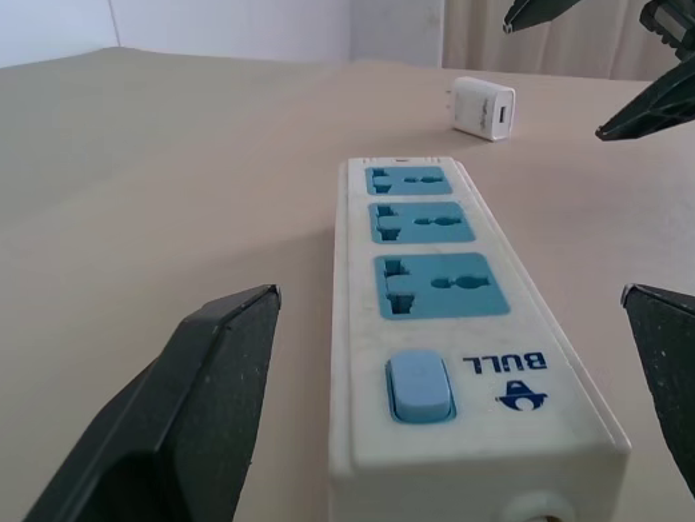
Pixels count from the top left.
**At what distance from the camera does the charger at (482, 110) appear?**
roughly 38.7cm

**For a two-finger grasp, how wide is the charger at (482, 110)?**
roughly 4.6cm

